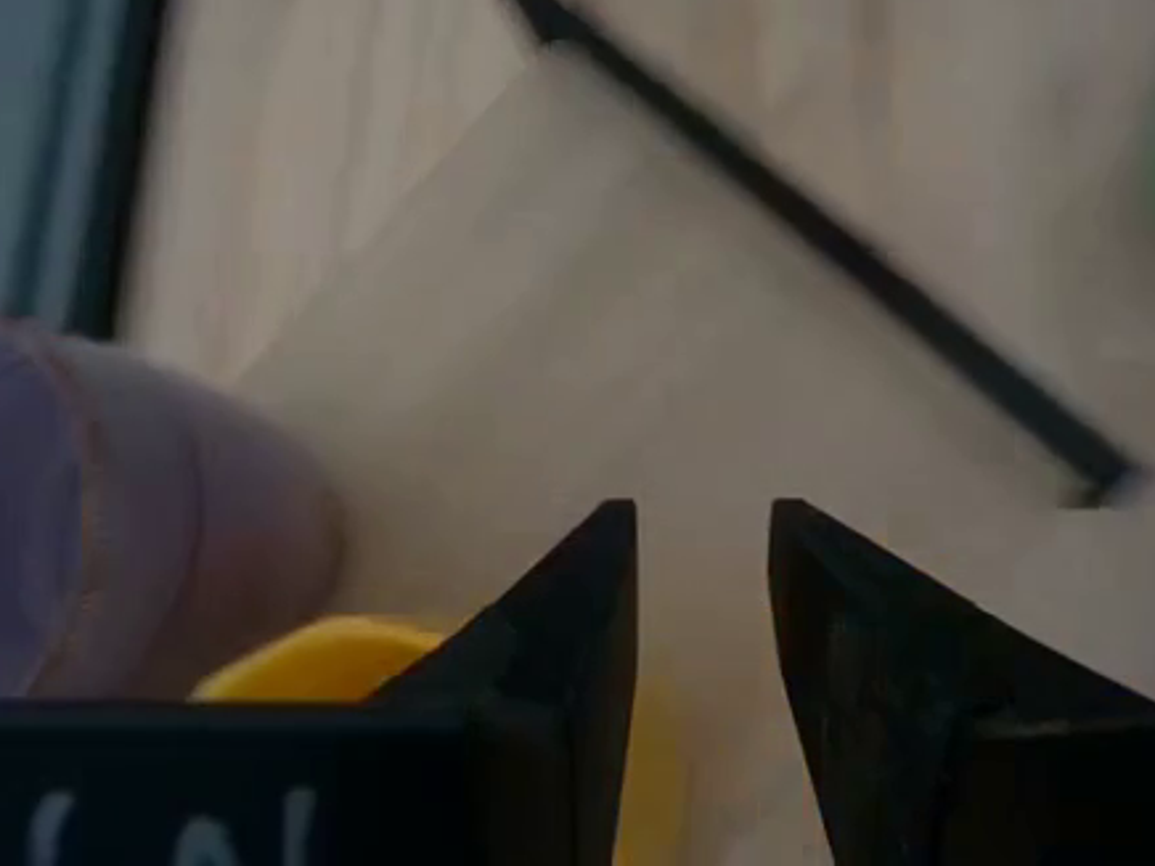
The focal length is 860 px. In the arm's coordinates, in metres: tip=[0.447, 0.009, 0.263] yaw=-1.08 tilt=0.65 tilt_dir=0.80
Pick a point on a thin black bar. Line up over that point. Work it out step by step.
Thin black bar: at (1076, 443)
Going straight down, the gripper lands at: (808, 608)
Gap right in the image ≈ 0.067 m
Gap up in the image ≈ 0.029 m
Image right, in the arm's axes = (cos(yaw), sin(yaw)) = (cos(-1.08), sin(-1.08)) = (0.471, -0.882)
Image up, in the arm's axes = (-sin(yaw), cos(yaw)) = (0.882, 0.471)
Move = gap right * image right + gap up * image up = 0.067 * (0.471, -0.882) + 0.029 * (0.882, 0.471) = (0.057, -0.045) m
Target = tip + move = (0.447, 0.009) + (0.057, -0.045) = (0.504, -0.036) m
Length of the move = sqrt(0.057^2 + (-0.045)^2) = 0.073 m
Lined up already (within 0.02 m)? 0.073 >= 0.02, so no
